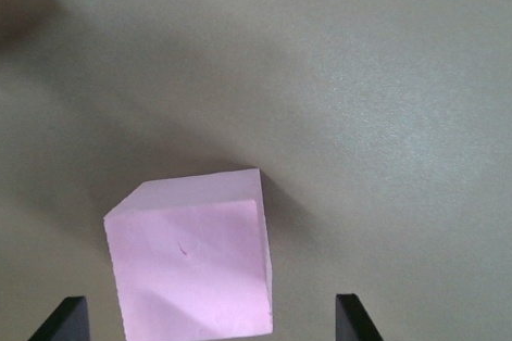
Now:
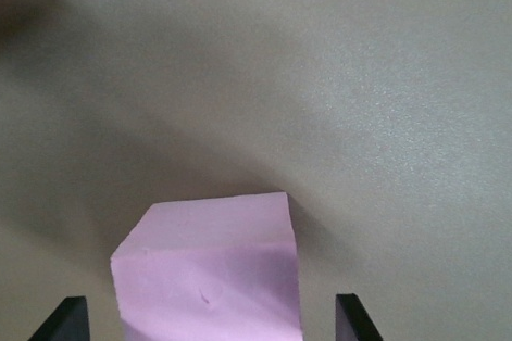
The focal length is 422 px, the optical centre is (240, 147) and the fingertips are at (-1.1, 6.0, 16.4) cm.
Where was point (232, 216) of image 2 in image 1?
[209, 187]
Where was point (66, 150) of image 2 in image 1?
[68, 136]
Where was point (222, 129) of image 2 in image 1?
[202, 115]
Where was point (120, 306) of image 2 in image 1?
[113, 259]
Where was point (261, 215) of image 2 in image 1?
[233, 185]
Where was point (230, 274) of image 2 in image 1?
[203, 229]
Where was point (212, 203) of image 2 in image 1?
[194, 179]
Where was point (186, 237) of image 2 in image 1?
[168, 201]
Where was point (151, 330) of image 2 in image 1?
[139, 278]
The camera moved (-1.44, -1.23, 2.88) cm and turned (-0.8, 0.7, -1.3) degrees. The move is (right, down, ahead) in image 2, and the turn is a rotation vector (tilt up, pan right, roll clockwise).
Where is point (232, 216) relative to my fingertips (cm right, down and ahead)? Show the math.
In image 1: (209, 187)
Lens distortion: small
With the camera's turn undone = (209, 187) rotated by (0.8, -0.7, 1.3) degrees = (203, 180)
Shift in y = 180 - 216 = -36 px
Pixels from centre = 180 - 147 = 33 px
Depth = (focal length * move down - pixels from centre * move ahead) / shift = (422 * (-1.23) - 33 * 2.88) / (-36) = (-519.06 - 95.04) / (-36) = -614.1 / (-36) = 17.1 cm
Right of the camera = (x - centre x) * depth / focal length = (232 - 240) * 17.1 / 422 = -0.3 cm
Down from the camera = (y - centre y) * depth / focal length = (216 - 147) * 17.1 / 422 = 2.8 cm
Offset = (right, down, depth) - fingertips = (-0.3, 2.8, 17.1) - (-1.1, 6.0, 16.4) = (0.8, -3.2, 0.7) cm
Would closing now pinch that exact spot? no
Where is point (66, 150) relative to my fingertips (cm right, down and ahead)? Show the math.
In image 1: (68, 136)
Lens distortion: small
With the camera's turn undone = (68, 136) rotated by (0.8, -0.7, 1.3) degrees = (62, 126)
Shift in y = 126 - 150 = -24 px
Pixels from centre = 126 - 147 = -21 px
Depth = (focal length * move down - pixels from centre * move ahead) / shift = (422 * (-1.23) - (-21) * 2.88) / (-24) = (-519.06 - (-60.48)) / (-24) = -458.58 / (-24) = 19.1 cm
Right of the camera = (x - centre x) * depth / focal length = (66 - 240) * 19.1 / 422 = -7.9 cm
Down from the camera = (y - centre y) * depth / focal length = (150 - 147) * 19.1 / 422 = 0.1 cm
Offset = (right, down, depth) - fingertips = (-7.9, 0.1, 19.1) - (-1.1, 6.0, 16.4) = (-6.8, -5.9, 2.7) cm
Would closing now pinch that exact spot? no
